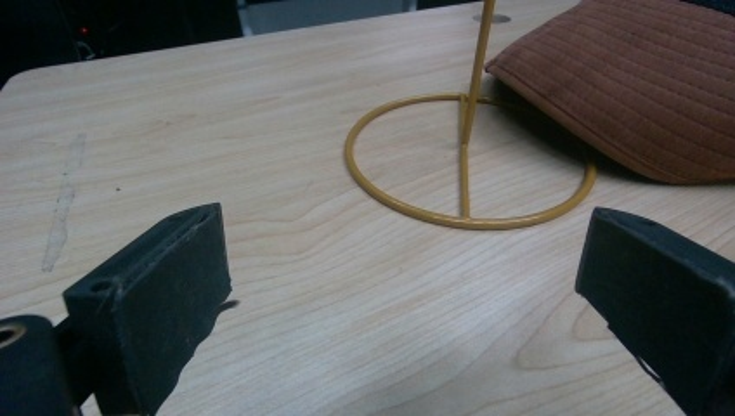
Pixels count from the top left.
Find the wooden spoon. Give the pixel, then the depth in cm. I can't answer that: there isn't a wooden spoon in the photo.
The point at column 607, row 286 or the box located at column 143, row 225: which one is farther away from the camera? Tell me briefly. The camera can't see the box from here.
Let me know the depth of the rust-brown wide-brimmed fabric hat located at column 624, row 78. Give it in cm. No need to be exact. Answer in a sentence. The rust-brown wide-brimmed fabric hat located at column 624, row 78 has a depth from the camera of 22 cm.
